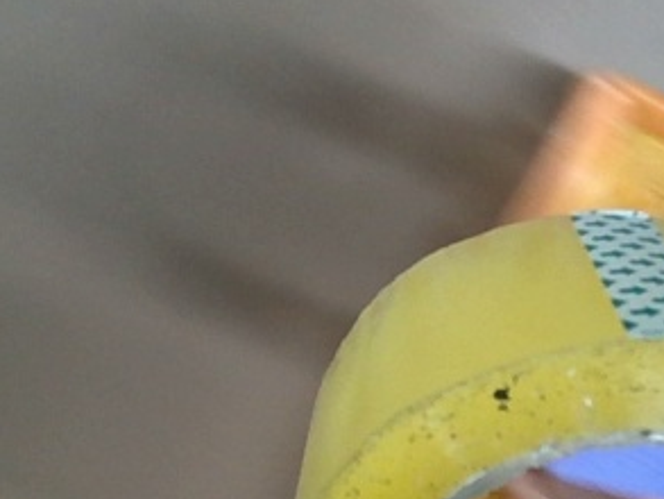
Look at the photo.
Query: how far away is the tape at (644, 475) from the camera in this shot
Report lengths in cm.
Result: 30.6 centimeters.
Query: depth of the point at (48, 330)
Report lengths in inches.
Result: 15.5 inches.
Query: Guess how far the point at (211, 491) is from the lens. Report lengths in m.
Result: 0.402 meters.
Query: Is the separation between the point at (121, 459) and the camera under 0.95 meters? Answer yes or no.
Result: Yes.
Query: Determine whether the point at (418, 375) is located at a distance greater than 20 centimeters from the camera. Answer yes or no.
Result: No.
